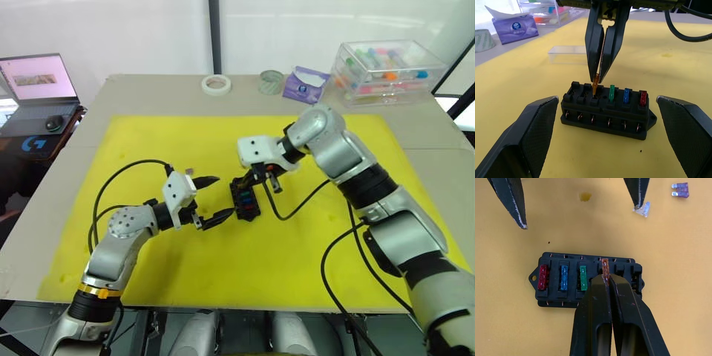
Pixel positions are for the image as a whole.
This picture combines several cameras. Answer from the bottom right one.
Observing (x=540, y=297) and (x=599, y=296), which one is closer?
(x=599, y=296)

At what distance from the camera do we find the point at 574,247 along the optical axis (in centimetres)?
15.1

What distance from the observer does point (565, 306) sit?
0.13 metres

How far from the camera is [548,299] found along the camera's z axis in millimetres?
119

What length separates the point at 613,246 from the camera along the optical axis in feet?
0.51

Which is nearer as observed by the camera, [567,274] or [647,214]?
[567,274]

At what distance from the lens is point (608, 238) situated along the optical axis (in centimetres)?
15.6

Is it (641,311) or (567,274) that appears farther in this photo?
(567,274)

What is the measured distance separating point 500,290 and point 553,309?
0.05 meters

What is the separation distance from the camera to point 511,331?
13.3 centimetres

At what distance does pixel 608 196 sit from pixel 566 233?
0.210 ft

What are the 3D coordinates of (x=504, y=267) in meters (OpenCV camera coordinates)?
(-0.085, 0.001, 0.138)

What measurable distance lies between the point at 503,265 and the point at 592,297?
112 mm

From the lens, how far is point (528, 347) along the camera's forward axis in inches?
5.24

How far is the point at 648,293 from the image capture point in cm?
15.6

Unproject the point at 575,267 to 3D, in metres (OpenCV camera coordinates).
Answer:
(-0.015, 0.000, 0.125)

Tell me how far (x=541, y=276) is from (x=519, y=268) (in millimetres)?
41
